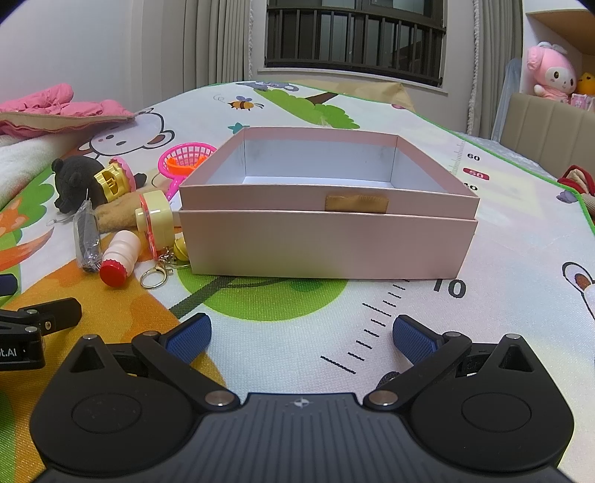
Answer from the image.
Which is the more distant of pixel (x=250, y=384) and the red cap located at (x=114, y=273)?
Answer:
The red cap located at (x=114, y=273).
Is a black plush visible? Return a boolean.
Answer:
True
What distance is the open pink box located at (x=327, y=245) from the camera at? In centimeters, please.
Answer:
Looks like 17.1 cm.
